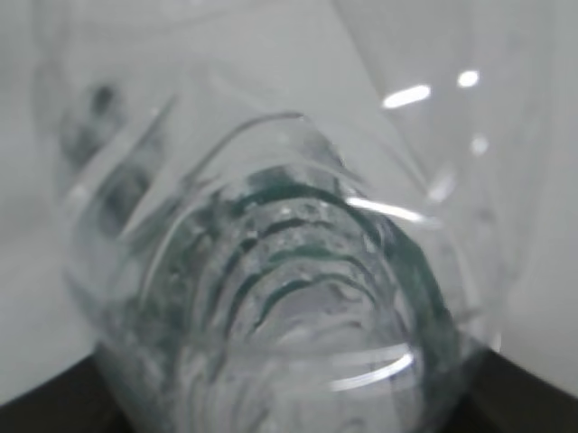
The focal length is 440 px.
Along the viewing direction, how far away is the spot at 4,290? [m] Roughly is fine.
0.18 metres
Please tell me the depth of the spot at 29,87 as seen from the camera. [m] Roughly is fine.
0.21 metres
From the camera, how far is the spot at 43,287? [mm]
192 millimetres
